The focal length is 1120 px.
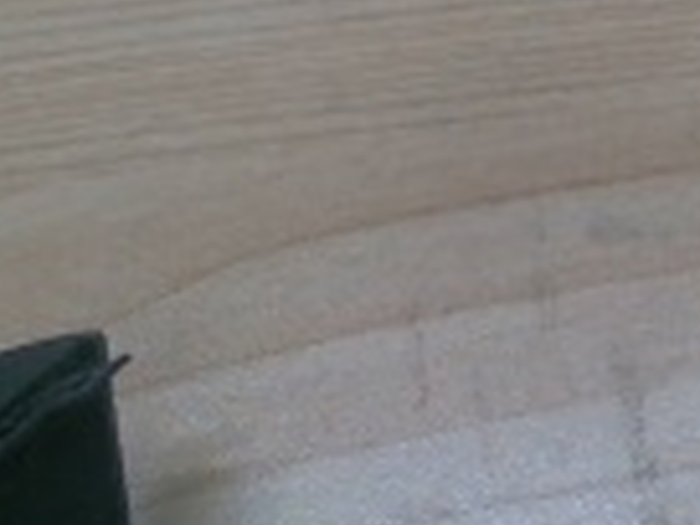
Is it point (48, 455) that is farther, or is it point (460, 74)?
point (460, 74)

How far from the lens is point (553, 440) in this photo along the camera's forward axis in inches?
4.17

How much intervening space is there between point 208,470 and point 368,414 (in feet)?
0.053

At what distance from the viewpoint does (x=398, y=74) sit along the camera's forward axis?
12.8 cm

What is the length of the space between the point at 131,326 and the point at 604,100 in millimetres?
56

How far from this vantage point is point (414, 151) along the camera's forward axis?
0.123 meters

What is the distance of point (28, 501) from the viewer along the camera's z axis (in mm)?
77

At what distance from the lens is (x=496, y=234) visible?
117 mm

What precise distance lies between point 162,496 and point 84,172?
38mm

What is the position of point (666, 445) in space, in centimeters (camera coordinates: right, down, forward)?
(3.0, 1.8, 10.4)

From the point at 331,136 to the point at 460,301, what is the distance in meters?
0.025

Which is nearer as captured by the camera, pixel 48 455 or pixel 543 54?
pixel 48 455

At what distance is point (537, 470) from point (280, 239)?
3.7 centimetres

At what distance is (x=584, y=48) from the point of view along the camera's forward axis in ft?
0.411

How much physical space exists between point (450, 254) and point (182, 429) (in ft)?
0.104

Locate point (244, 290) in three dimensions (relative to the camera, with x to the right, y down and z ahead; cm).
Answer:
(-1.0, 0.3, 11.9)

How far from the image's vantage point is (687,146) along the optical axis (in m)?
0.118

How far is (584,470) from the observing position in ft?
0.341

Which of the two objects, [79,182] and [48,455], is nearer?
[48,455]

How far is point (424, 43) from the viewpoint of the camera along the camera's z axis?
0.129 meters

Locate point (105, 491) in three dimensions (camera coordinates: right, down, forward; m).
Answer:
(-0.017, 0.017, 0.086)
